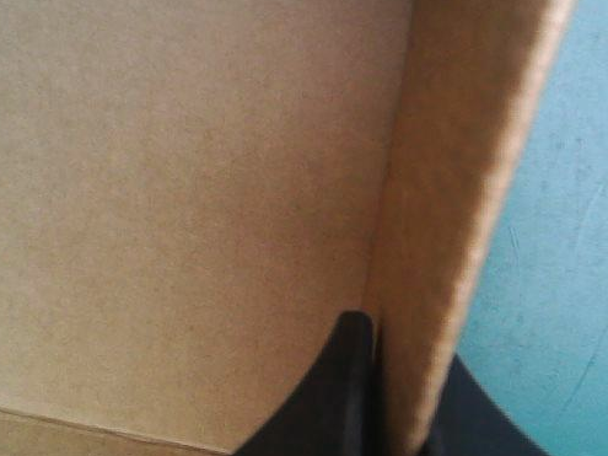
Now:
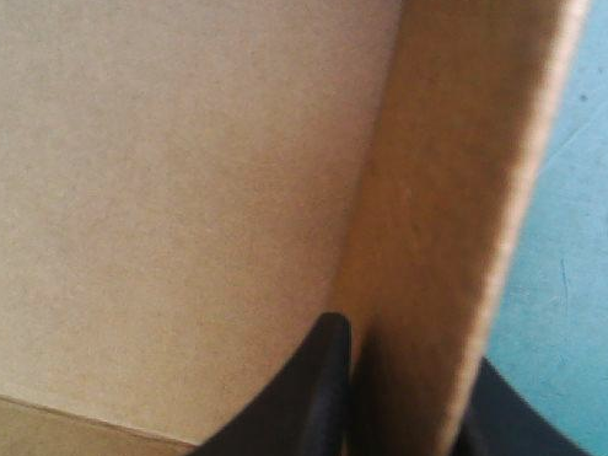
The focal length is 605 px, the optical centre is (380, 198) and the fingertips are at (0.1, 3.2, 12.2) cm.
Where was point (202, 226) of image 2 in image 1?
[184, 233]
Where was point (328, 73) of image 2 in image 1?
[309, 73]
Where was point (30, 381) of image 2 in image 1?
[24, 393]
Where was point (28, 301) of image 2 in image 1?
[15, 316]
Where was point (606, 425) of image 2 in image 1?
[565, 369]
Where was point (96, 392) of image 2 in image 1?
[91, 400]
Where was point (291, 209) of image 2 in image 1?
[275, 210]
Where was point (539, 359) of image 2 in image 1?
[500, 316]
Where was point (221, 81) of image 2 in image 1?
[196, 86]
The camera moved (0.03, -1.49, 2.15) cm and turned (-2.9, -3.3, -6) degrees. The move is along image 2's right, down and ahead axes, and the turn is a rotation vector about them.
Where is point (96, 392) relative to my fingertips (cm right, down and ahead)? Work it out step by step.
Same point in image 1: (91, 400)
Lens distortion: small
With the camera's turn undone = (91, 400) rotated by (2.9, 3.3, 6) degrees = (119, 334)
Disparity in y = 334 - 392 = -58 px
Pixels from centre = 334 - 198 = 136 px
Depth = (focal length × move down - pixels from centre × move ahead) / disparity = (605 × (-1.49) - 136 × 2.15) / (-58) = (-901.45 - 292.4) / (-58) = -1193.85 / (-58) = 20.6 cm
Right of the camera = (x - centre x) × depth / focal length = (96 - 380) × 20.6 / 605 = -9.7 cm
Down from the camera = (y - centre y) × depth / focal length = (392 - 198) × 20.6 / 605 = 6.6 cm
Offset = (right, down, depth) - fingertips = (-9.7, 6.6, 20.6) - (0.1, 3.2, 12.2) = (-9.8, 3.4, 8.4) cm
Between the fingers? no
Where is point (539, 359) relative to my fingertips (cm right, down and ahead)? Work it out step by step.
Same point in image 1: (500, 316)
Lens distortion: small
With the camera's turn undone = (500, 316) rotated by (2.9, 3.3, 6) degrees = (524, 300)
Disparity in y = 300 - 359 = -59 px
Pixels from centre = 300 - 198 = 102 px
Depth = (focal length × move down - pixels from centre × move ahead) / disparity = (605 × (-1.49) - 102 × 2.15) / (-59) = (-901.45 - 219.3) / (-59) = -1120.75 / (-59) = 19.0 cm
Right of the camera = (x - centre x) × depth / focal length = (539 - 380) × 19.0 / 605 = 5.0 cm
Down from the camera = (y - centre y) × depth / focal length = (359 - 198) × 19.0 / 605 = 5.1 cm
Offset = (right, down, depth) - fingertips = (5.0, 5.1, 19.0) - (0.1, 3.2, 12.2) = (4.9, 1.9, 6.8) cm
Between the fingers? no
